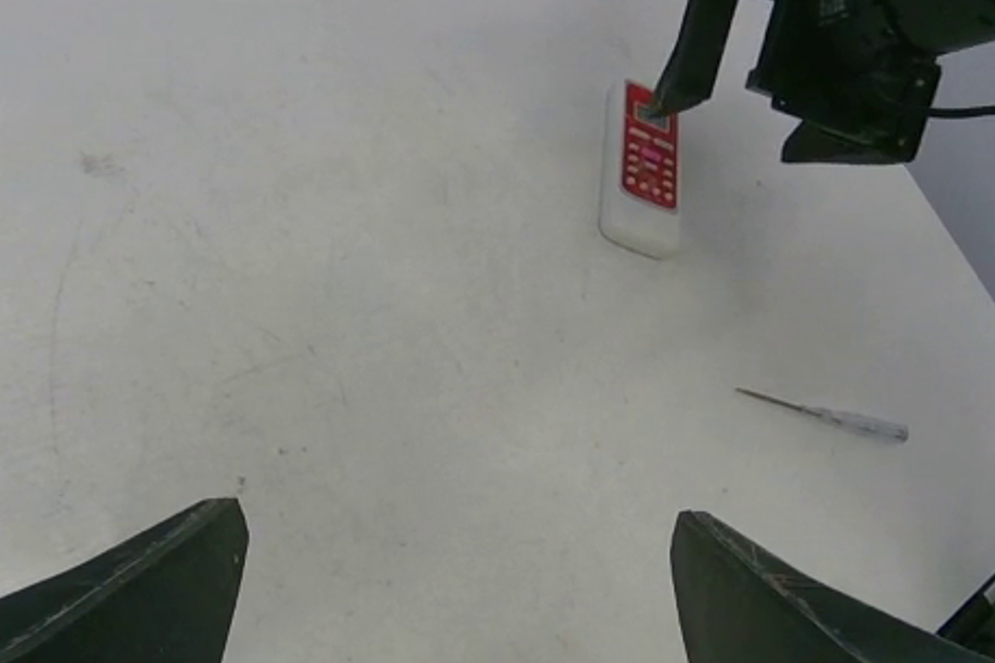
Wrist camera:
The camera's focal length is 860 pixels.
Left or right of the gripper: the white remote?
A: right
B: left
Answer: A
Is the white remote still farther away than 600 mm along the line the tool tip is pointing?
A: No
B: Yes
Answer: A
